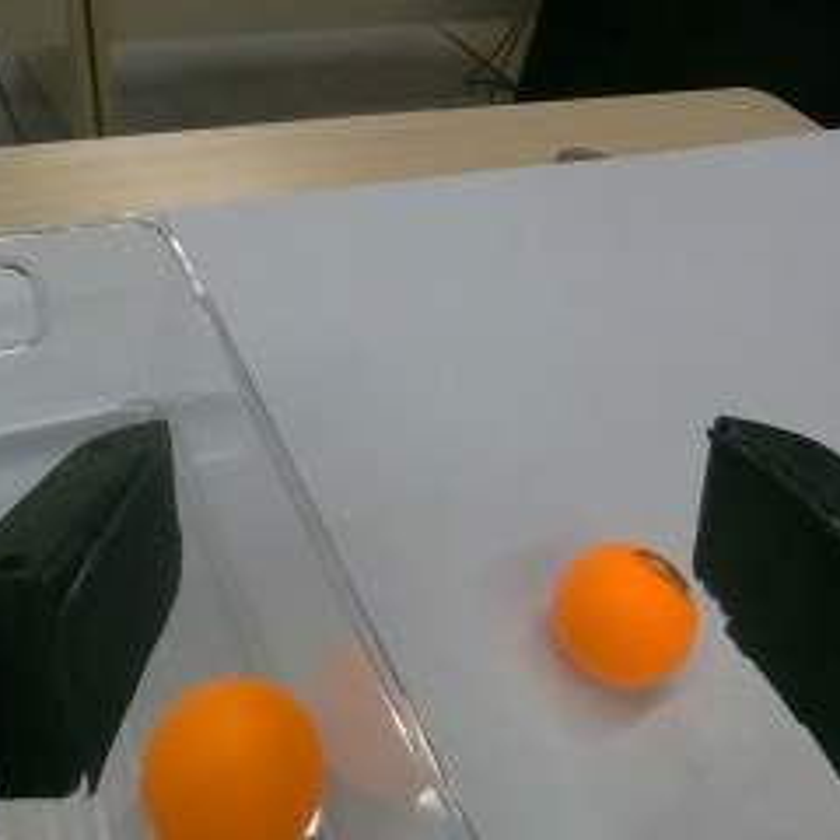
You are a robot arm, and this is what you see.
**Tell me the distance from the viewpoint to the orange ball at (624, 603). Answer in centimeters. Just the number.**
20.6

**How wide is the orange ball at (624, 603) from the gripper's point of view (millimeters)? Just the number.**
38

